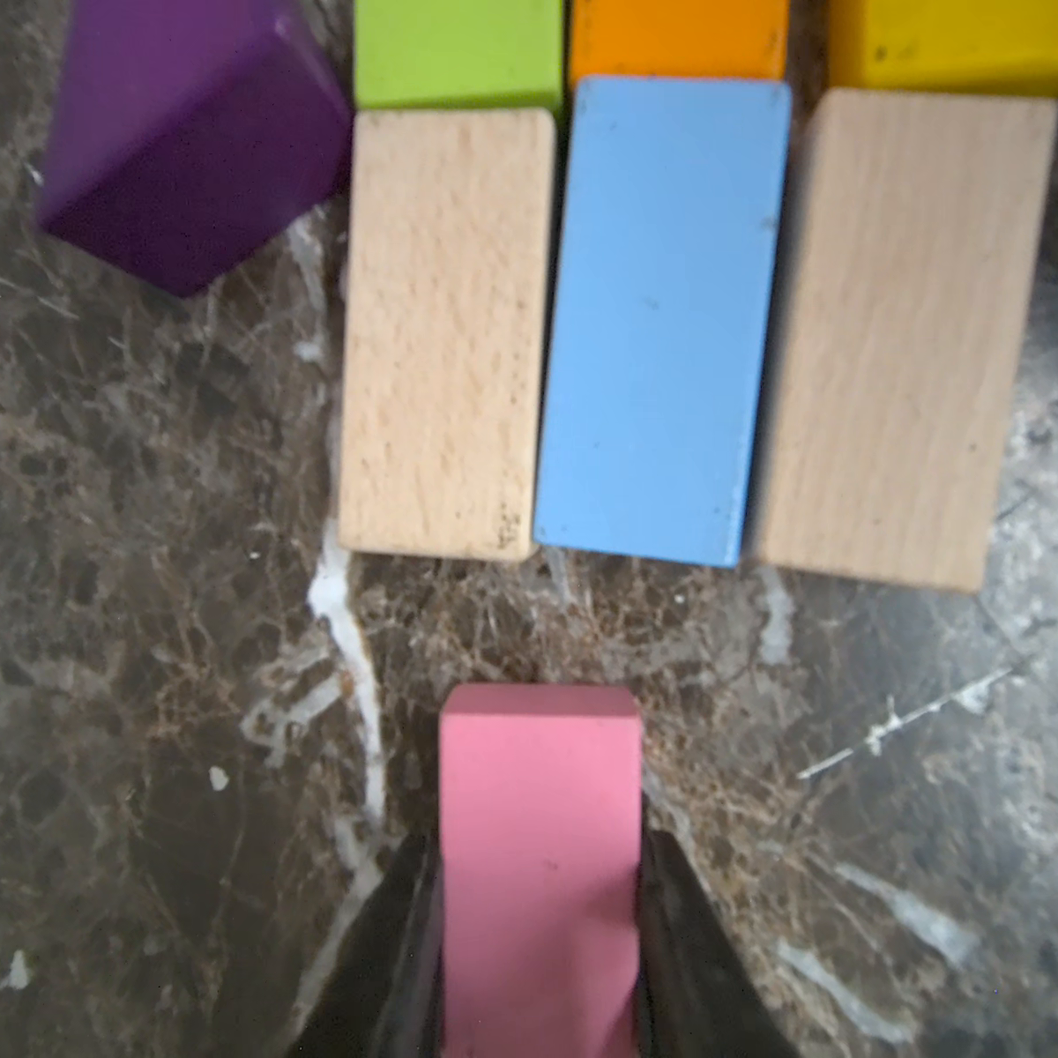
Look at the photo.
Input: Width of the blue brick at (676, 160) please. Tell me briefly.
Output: Something like 28 mm.
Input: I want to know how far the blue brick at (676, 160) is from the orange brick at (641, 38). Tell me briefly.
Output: About 17 mm.
